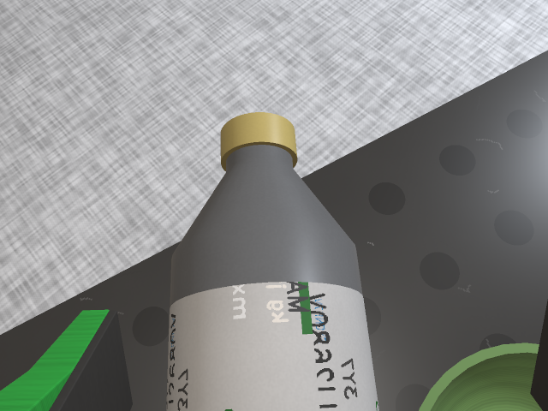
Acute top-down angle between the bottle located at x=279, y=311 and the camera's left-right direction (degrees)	87
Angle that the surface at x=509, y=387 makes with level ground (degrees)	47
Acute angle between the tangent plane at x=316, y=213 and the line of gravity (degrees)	40
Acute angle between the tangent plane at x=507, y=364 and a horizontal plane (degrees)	67
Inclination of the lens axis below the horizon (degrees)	66
